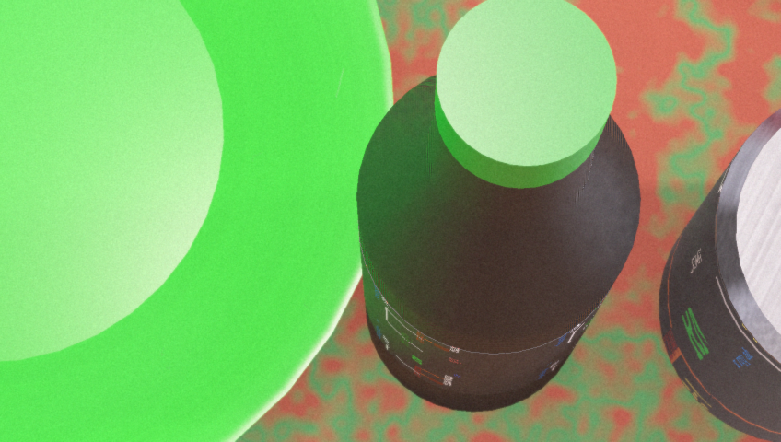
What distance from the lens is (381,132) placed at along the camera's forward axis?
16.87 inches

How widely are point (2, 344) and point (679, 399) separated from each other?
18.6cm

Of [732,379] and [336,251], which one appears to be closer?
[732,379]

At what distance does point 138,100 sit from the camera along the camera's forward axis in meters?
0.57

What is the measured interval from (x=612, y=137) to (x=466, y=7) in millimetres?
173

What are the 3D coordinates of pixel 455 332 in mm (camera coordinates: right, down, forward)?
(14, 23, 429)

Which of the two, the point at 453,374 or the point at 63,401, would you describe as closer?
the point at 453,374

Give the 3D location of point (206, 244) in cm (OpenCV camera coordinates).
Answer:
(-5.1, 0.6, 56.5)

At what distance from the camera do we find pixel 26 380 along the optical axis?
0.56 meters

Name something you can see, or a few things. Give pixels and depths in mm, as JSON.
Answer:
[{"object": "bottle", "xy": [496, 206], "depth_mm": 371}]

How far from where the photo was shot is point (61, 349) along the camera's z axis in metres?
0.56

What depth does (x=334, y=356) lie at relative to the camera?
22.22 inches

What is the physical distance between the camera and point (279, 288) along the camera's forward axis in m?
0.55

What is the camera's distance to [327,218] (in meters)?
0.56

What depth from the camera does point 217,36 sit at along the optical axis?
577mm

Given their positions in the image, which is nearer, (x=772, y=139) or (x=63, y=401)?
(x=772, y=139)

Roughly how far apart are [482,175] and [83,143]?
243mm

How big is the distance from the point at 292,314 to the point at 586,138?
22.1cm
